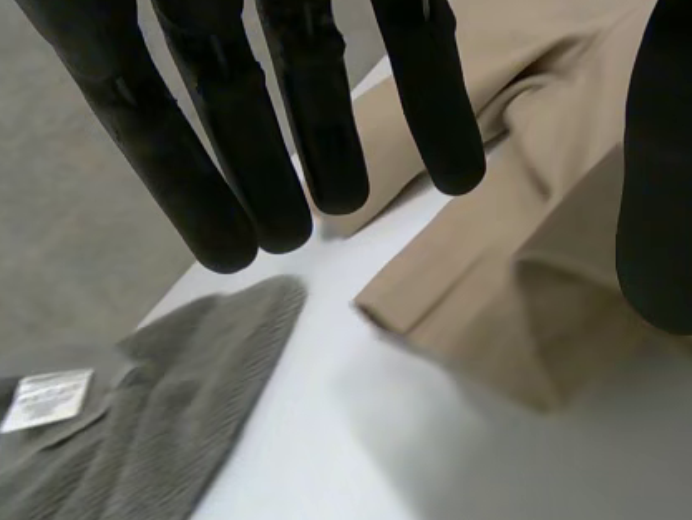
the spot at pixel (432, 286) distance from lens (millimetres): 273
the spot at pixel (153, 517) camera depth (millimetres): 314
range the spot at pixel (48, 291) to the spot at pixel (432, 286) (millimetres): 535
the spot at pixel (48, 291) depth from viewpoint (millimetres): 688
